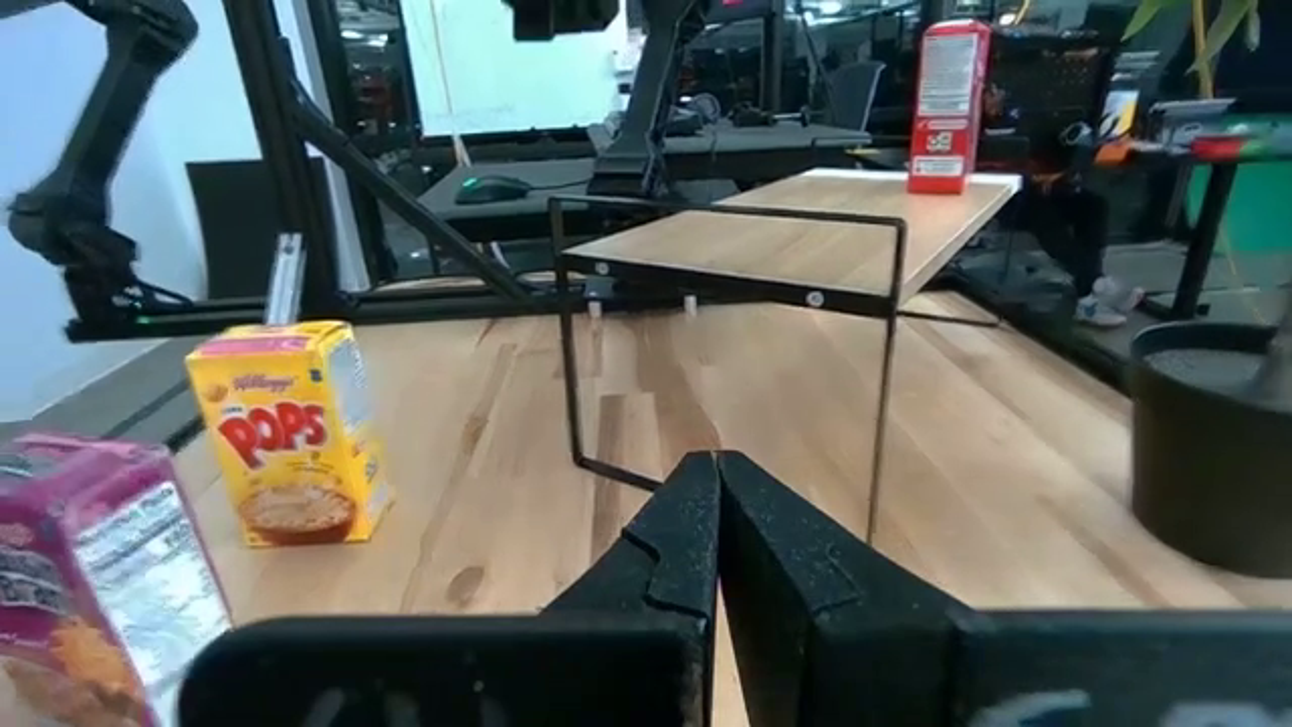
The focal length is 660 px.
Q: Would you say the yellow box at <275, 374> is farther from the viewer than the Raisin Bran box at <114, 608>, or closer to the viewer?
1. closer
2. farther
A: 2. farther
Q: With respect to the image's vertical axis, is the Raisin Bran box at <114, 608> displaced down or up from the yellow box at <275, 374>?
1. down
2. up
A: 1. down
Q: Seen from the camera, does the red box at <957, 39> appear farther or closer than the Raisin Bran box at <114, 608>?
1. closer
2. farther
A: 2. farther
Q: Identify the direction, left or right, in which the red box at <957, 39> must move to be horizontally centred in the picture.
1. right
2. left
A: 2. left
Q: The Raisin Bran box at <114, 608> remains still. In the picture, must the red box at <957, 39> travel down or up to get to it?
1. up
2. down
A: 2. down
